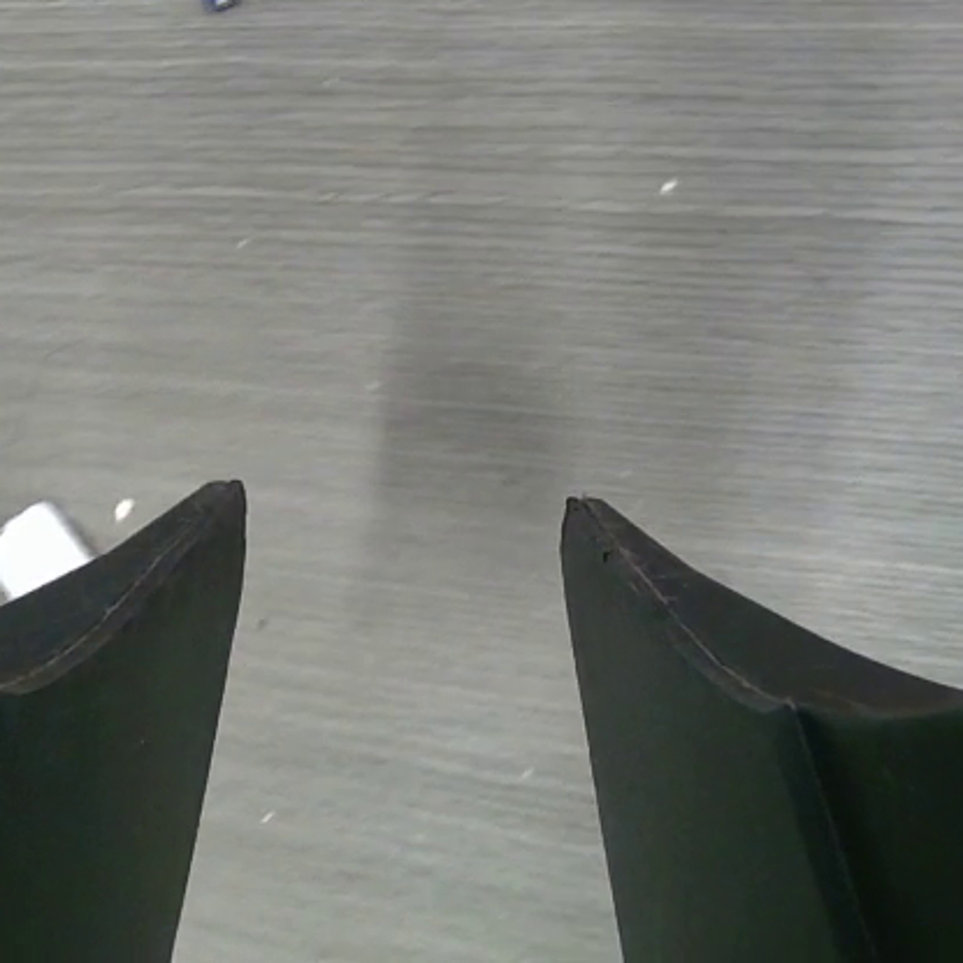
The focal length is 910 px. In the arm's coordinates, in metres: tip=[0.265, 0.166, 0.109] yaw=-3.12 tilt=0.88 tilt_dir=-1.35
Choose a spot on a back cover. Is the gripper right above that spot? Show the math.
Back cover: at (35, 541)
Where the gripper would land: (486, 468)
Offset right in the picture ≈ -0.131 m
Offset up in the picture ≈ -0.024 m
Picture right, in the arm's axes = (cos(yaw), sin(yaw)) = (cos(-3.12), sin(-3.12)) = (-1.000, -0.022)
Picture up, in the arm's axes = (-sin(yaw), cos(yaw)) = (0.022, -1.000)
Move = offset right × picture right + offset up × picture up = -0.131 × (-1.000, -0.022) + (-0.024) × (0.022, -1.000) = (0.130, 0.027) m
New position = tip + move = (0.265, 0.166) + (0.130, 0.027) = (0.395, 0.193) m
Length of the move = √(0.130² + 0.027²) = 0.133 m
Lined up (within 0.02 m)? 0.133 ≥ 0.02, so no
